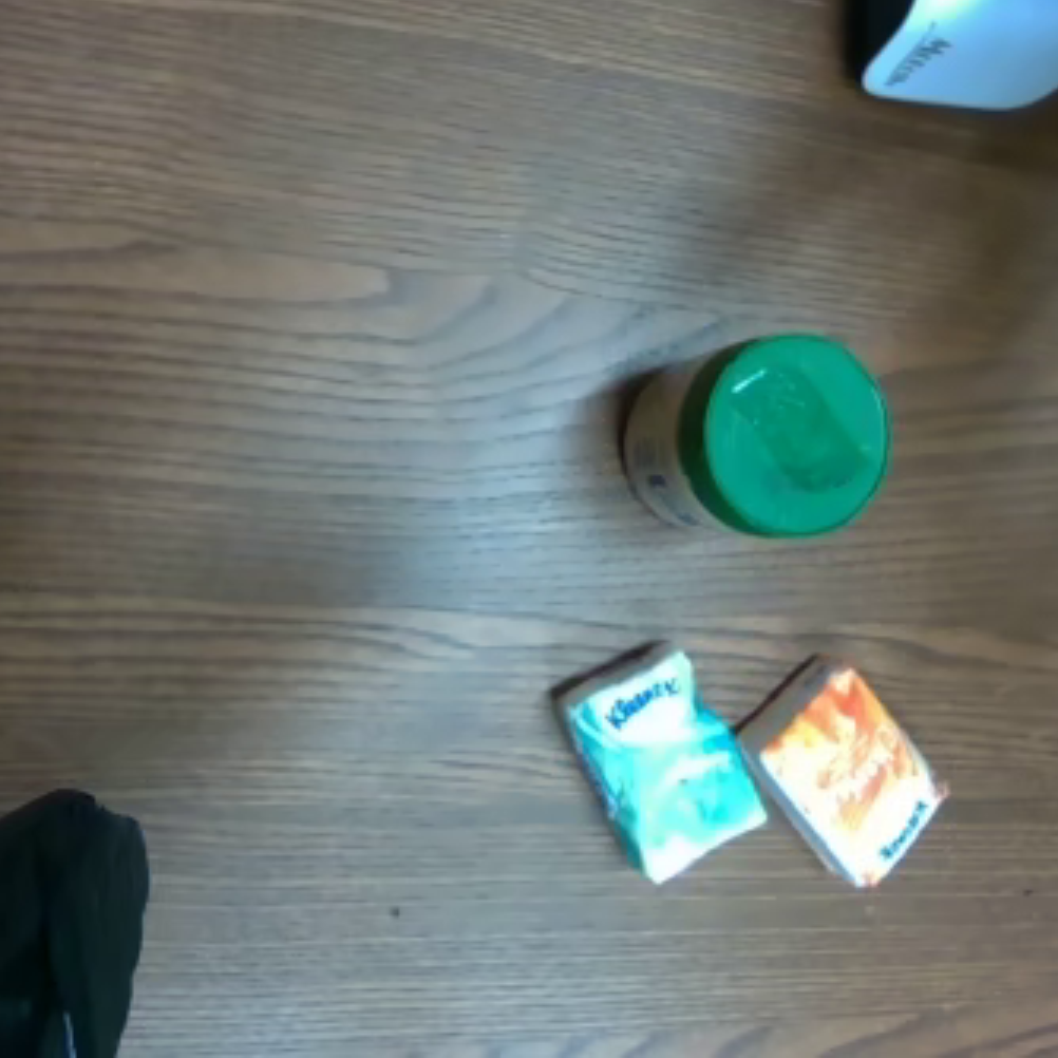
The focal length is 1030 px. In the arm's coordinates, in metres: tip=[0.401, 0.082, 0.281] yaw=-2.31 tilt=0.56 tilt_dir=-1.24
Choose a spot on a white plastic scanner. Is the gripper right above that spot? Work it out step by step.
White plastic scanner: pixel (993, 7)
Spot straight below the gripper: (372, 601)
Gap right in the image ≈ 0.215 m
Gap up in the image ≈ 0.219 m
Image right, in the arm's axes = (cos(yaw), sin(yaw)) = (cos(-2.31), sin(-2.31)) = (-0.674, -0.739)
Image up, in the arm's axes = (-sin(yaw), cos(yaw)) = (0.739, -0.674)
Move = gap right × image right + gap up × image up = 0.215 × (-0.674, -0.739) + 0.219 × (0.739, -0.674) = (0.017, -0.306) m
New position = tip + move = (0.401, 0.082) + (0.017, -0.306) = (0.418, -0.224) m
Distance to move = √(0.017² + (-0.306)²) = 0.306 m
Lined up (within 0.02 m)? 0.306 ≥ 0.02, so no
